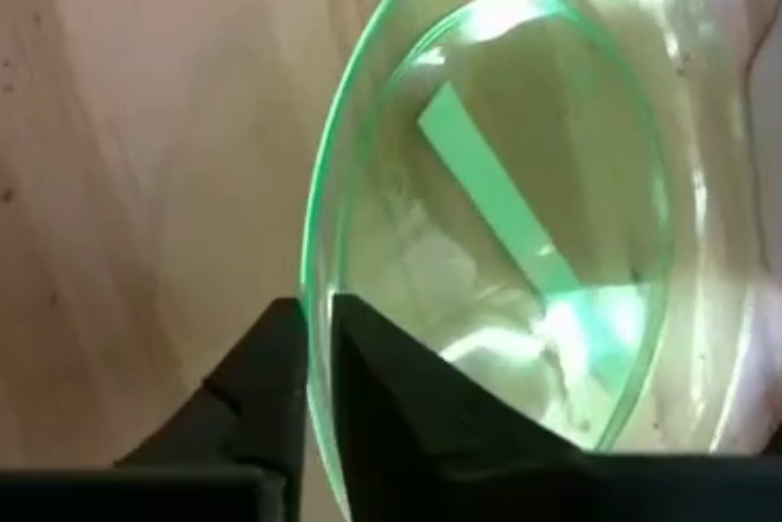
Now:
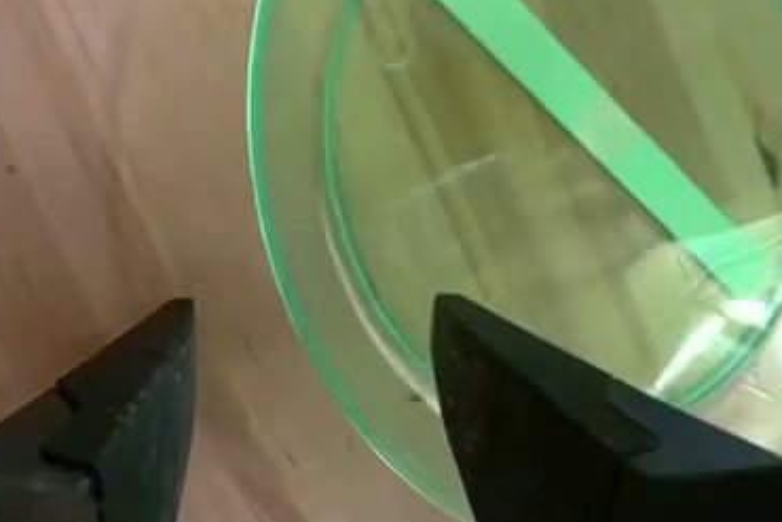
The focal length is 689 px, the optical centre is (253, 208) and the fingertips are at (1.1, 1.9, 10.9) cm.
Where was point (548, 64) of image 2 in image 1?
[498, 193]
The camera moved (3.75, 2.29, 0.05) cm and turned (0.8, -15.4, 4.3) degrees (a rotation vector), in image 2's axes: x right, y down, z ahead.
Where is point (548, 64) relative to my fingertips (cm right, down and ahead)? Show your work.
Same point in image 1: (498, 193)
Lens distortion: small
With the camera's turn undone = (498, 193) rotated by (-0.8, 15.4, -4.3) degrees = (733, 172)
Parallax in x = 733 - 548 = 185 px
Pixels from centre = 733 - 253 = 480 px
Depth = (focal length * move right - pixels from centre * move ahead) / parallax = (689 * 3.75 - 480 * 0.05) / 185 = (2583.75 - 24) / 185 = 2559.75 / 185 = 13.8 cm
Right of the camera = (x - centre x) * depth / focal length = (548 - 253) * 13.8 / 689 = 5.9 cm
Down from the camera = (y - centre y) * depth / focal length = (64 - 208) * 13.8 / 689 = -2.9 cm
Offset = (right, down, depth) - fingertips = (5.9, -2.9, 13.8) - (1.1, 1.9, 10.9) = (4.8, -4.8, 2.9) cm
Would the fingertips close on that exact spot? no
